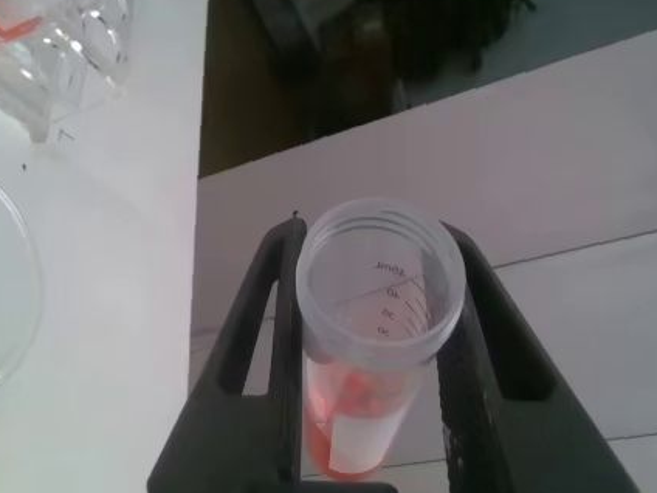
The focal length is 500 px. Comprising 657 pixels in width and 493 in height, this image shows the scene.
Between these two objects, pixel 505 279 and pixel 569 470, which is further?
pixel 505 279

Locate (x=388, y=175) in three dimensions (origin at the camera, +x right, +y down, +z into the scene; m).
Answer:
(0.138, -0.162, 1.175)

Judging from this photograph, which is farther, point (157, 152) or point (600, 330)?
point (600, 330)

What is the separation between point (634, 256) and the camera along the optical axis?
41.74 inches

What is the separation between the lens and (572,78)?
3.411 ft

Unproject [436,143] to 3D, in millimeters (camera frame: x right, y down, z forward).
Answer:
(240, -229, 1133)

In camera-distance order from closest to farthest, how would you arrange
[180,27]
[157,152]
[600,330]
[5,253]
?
[5,253] < [157,152] < [180,27] < [600,330]

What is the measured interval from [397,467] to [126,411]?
0.830 meters

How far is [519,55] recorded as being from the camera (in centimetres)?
360.2

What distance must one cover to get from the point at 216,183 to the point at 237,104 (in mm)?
1541

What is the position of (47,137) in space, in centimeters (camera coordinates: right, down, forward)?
(-17.9, -6.9, 31.9)

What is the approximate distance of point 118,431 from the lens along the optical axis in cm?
30.7

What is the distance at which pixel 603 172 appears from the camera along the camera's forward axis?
3.475ft

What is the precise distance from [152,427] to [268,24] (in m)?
3.389

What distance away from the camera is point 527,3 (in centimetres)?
371.8

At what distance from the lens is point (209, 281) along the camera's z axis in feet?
4.380

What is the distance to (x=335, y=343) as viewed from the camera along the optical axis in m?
0.096

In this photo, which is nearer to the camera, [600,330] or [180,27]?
[180,27]

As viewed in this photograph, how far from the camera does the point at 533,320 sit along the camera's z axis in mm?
1075

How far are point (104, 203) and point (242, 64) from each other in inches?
108.43

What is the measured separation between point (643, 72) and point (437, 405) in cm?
79.0

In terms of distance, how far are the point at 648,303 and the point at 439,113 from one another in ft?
1.906

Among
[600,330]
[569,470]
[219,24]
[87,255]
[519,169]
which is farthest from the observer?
[219,24]
